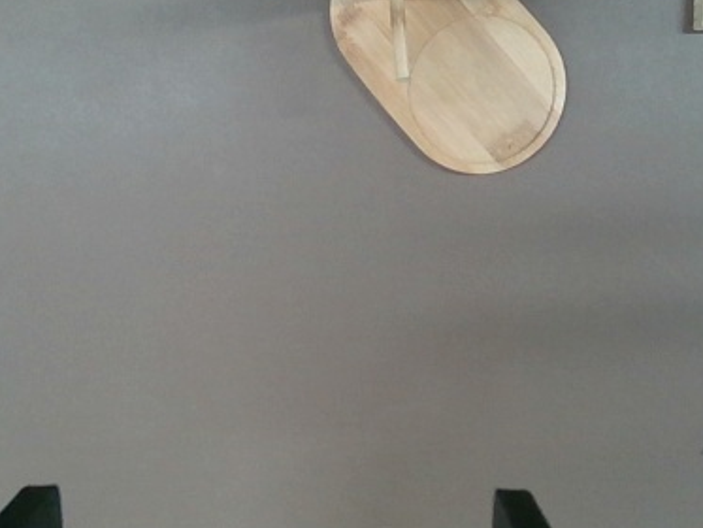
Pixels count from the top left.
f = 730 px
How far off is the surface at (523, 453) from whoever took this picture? 66.3 centimetres.
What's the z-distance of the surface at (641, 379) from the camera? 65.2 centimetres.
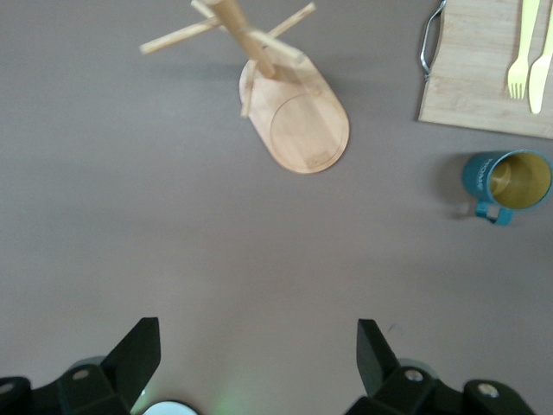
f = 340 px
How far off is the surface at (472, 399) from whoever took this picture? 9.3 centimetres.
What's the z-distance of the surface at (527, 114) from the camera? 49.9 centimetres.
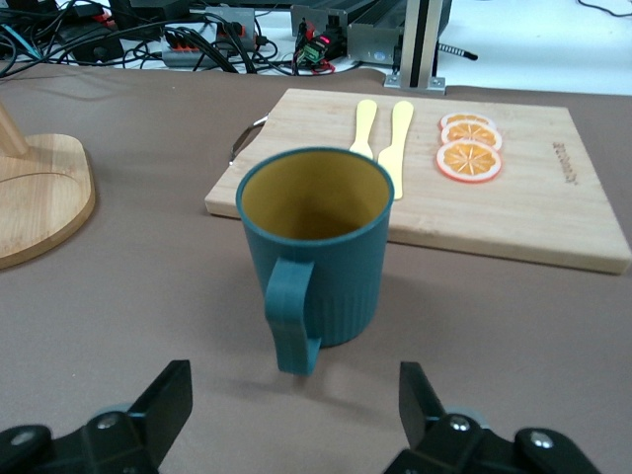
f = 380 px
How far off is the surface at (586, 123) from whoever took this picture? 42.5 centimetres.
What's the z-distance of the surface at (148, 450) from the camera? 11.4 centimetres.
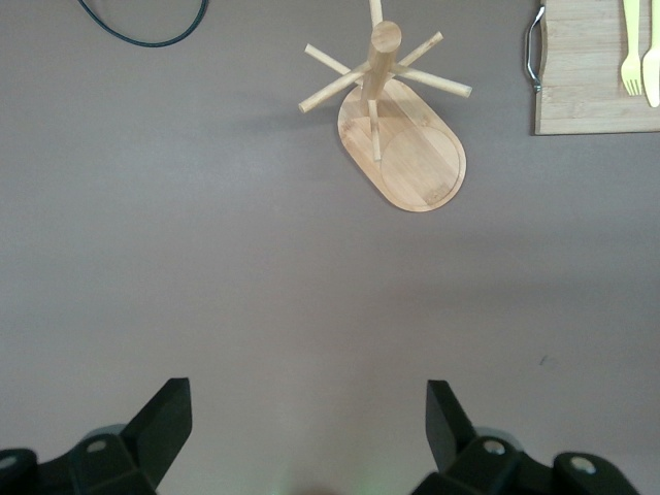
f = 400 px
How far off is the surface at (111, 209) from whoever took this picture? 63.2 centimetres.
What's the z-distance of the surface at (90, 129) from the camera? 61.5 centimetres.
